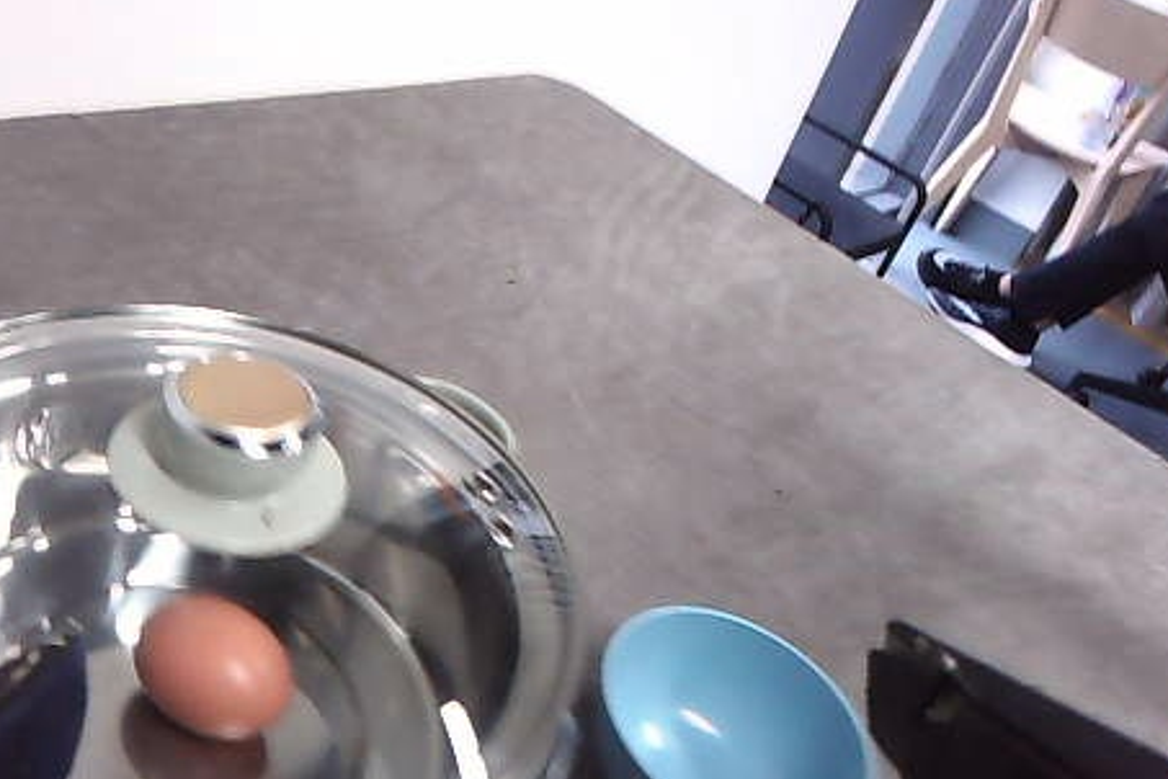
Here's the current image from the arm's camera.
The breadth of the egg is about 0.058 m.
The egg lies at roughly 0.403 m from the camera.
